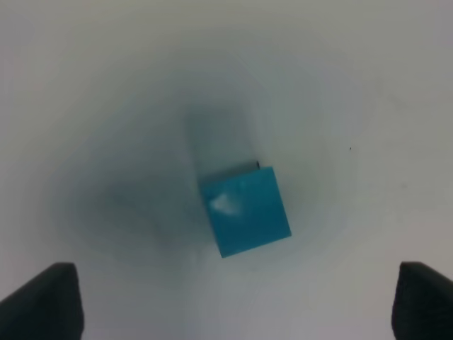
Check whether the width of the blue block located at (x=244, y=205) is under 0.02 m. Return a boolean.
False
